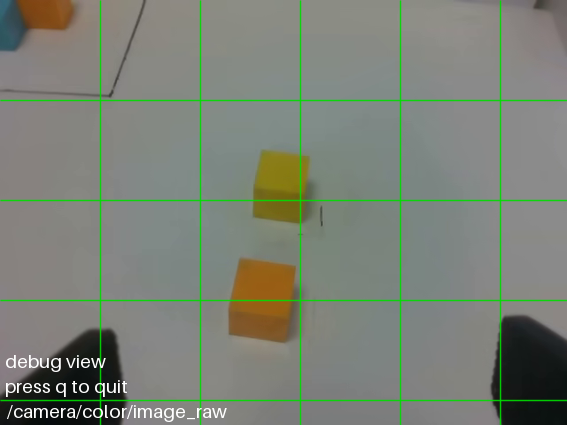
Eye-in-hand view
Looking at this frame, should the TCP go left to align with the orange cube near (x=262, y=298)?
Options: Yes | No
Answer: Yes
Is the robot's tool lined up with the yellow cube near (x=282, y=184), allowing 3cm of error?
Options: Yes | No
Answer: No
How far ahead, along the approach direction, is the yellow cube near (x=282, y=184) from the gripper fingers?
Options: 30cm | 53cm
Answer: 30cm
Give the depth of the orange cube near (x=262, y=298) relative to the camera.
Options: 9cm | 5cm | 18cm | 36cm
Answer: 36cm
